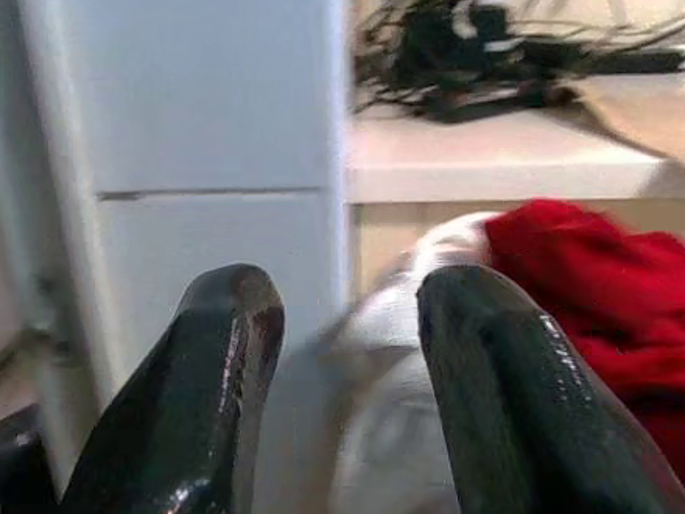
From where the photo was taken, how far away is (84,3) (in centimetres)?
26.8

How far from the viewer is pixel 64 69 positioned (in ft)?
0.910

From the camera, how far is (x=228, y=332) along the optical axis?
72mm

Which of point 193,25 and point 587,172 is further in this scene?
point 587,172

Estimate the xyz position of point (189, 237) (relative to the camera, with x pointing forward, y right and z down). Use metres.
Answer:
(0.323, -0.080, -0.010)

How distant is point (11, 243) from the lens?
310 millimetres

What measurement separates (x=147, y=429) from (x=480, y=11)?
90.7 centimetres

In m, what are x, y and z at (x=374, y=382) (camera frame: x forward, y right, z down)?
(0.311, 0.015, 0.062)

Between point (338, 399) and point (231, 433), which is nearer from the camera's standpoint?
point (231, 433)

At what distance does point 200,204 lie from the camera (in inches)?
12.38

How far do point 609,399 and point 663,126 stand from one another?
2.118ft

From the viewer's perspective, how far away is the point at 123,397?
0.066m

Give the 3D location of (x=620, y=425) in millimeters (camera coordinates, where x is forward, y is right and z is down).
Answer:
(64, 27, 17)

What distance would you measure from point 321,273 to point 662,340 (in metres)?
0.164

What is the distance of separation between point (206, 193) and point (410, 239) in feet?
0.990

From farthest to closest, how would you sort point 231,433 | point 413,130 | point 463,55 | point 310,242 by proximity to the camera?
1. point 463,55
2. point 413,130
3. point 310,242
4. point 231,433

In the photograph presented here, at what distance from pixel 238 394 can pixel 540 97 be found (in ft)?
2.469

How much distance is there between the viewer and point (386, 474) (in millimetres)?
305

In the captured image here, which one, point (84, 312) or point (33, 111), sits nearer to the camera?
point (33, 111)

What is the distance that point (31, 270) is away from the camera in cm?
31.7

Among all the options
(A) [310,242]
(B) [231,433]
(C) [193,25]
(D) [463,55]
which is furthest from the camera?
(D) [463,55]

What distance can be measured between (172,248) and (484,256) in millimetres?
163

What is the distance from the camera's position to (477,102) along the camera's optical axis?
28.23 inches
